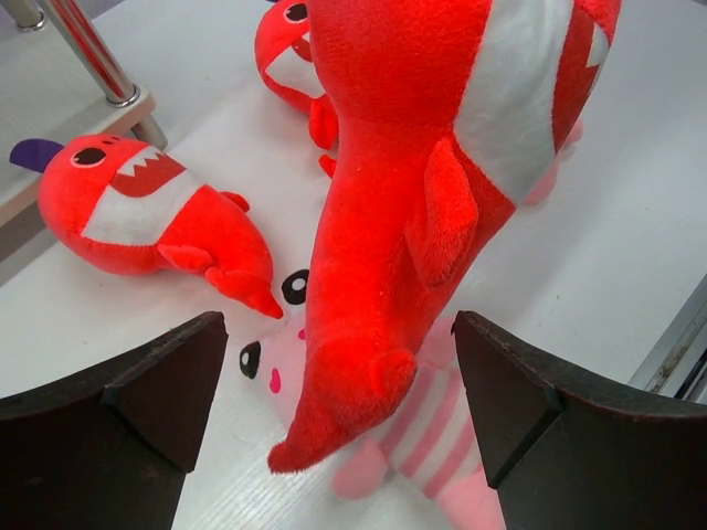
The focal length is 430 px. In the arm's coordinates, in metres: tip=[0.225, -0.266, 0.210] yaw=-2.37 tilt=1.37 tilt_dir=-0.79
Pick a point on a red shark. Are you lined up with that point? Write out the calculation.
Red shark: pixel (455, 107)
Where the gripper would land if it went straight down: (339, 318)
Gap right in the picture ≈ 0.040 m
Gap up in the picture ≈ 0.048 m
Picture right, in the arm's axes = (cos(yaw), sin(yaw)) = (cos(-2.37), sin(-2.37)) = (-0.717, -0.697)
Picture up, in the arm's axes = (-sin(yaw), cos(yaw)) = (0.697, -0.717)
Move = gap right × picture right + gap up × picture up = 0.040 × (-0.717, -0.697) + 0.048 × (0.697, -0.717) = (0.005, -0.062) m
Target = tip + move = (0.225, -0.266) + (0.005, -0.062) = (0.230, -0.328) m
Length of the move = √(0.005² + (-0.062)²) = 0.062 m
Lined up (within 0.02 m)? 0.062 ≥ 0.02, so no
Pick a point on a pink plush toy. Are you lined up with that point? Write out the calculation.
Pink plush toy: pixel (425, 442)
Where the gripper would land if it went straight down: (339, 318)
Gap right in the picture ≈ 0.038 m
Gap up in the picture ≈ -0.027 m
Picture right, in the arm's axes = (cos(yaw), sin(yaw)) = (cos(-2.37), sin(-2.37)) = (-0.717, -0.697)
Picture up, in the arm's axes = (-sin(yaw), cos(yaw)) = (0.697, -0.717)
Move = gap right × picture right + gap up × picture up = 0.038 × (-0.717, -0.697) + (-0.027) × (0.697, -0.717) = (-0.046, -0.007) m
Target = tip + move = (0.225, -0.266) + (-0.046, -0.007) = (0.179, -0.273) m
Length of the move = √((-0.046)² + (-0.007)²) = 0.047 m
Lined up (within 0.02 m)? 0.047 ≥ 0.02, so no
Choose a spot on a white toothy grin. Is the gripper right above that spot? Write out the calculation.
White toothy grin: pixel (150, 154)
Where the gripper would land if it went straight down: (339, 318)
Gap right in the picture ≈ -0.162 m
Gap up in the picture ≈ 0.184 m
Picture right, in the arm's axes = (cos(yaw), sin(yaw)) = (cos(-2.37), sin(-2.37)) = (-0.717, -0.697)
Picture up, in the arm's axes = (-sin(yaw), cos(yaw)) = (0.697, -0.717)
Move = gap right × picture right + gap up × picture up = -0.162 × (-0.717, -0.697) + 0.184 × (0.697, -0.717) = (0.244, -0.019) m
Target = tip + move = (0.225, -0.266) + (0.244, -0.019) = (0.469, -0.285) m
Length of the move = √(0.244² + (-0.019)²) = 0.245 m
Lined up (within 0.02 m)? 0.245 ≥ 0.02, so no
